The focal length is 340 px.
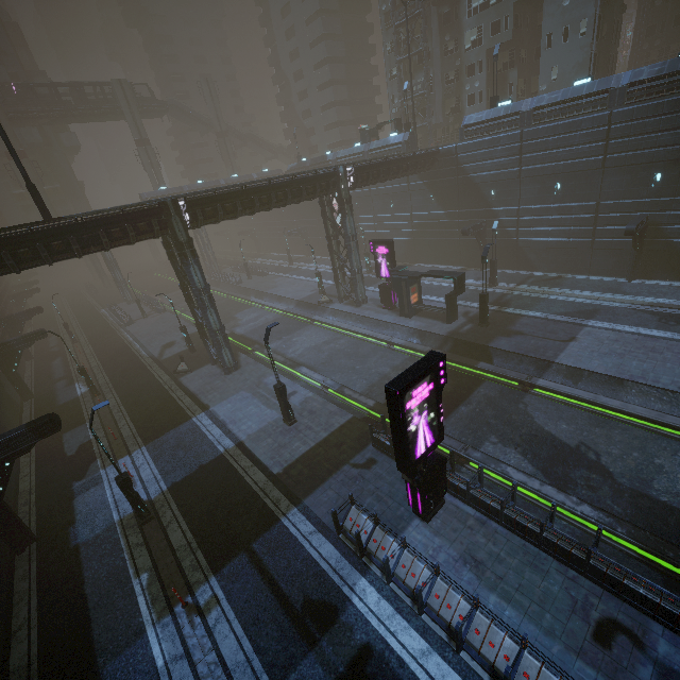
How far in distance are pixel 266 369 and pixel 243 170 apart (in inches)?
2812

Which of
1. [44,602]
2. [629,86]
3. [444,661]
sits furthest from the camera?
[629,86]

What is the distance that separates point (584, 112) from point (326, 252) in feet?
117

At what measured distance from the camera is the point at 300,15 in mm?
55906

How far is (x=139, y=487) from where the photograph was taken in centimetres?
1630

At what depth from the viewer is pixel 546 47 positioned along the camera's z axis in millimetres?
35500

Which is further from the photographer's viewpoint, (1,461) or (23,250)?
(23,250)

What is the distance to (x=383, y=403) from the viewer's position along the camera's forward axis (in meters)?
20.4

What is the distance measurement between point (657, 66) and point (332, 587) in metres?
34.7

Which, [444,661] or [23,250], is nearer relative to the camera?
[444,661]

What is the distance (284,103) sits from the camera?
67500 mm

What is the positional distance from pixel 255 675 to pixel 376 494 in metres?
6.43

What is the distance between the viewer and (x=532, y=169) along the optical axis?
93.8 ft

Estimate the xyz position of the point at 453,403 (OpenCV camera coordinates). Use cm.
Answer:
(640, 358, 1923)

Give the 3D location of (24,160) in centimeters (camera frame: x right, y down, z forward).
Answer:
(-4346, -2470, 4691)

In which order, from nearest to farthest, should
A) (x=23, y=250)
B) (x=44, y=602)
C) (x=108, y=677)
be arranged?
1. (x=108, y=677)
2. (x=44, y=602)
3. (x=23, y=250)

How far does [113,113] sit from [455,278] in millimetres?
61974

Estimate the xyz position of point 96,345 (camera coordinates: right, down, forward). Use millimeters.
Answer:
(-25998, 623, 36250)

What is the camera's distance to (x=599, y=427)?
15828 mm

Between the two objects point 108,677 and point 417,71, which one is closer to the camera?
point 108,677

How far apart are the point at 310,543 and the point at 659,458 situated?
14408 millimetres

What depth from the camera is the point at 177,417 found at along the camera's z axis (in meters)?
21.1

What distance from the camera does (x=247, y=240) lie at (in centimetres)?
7250
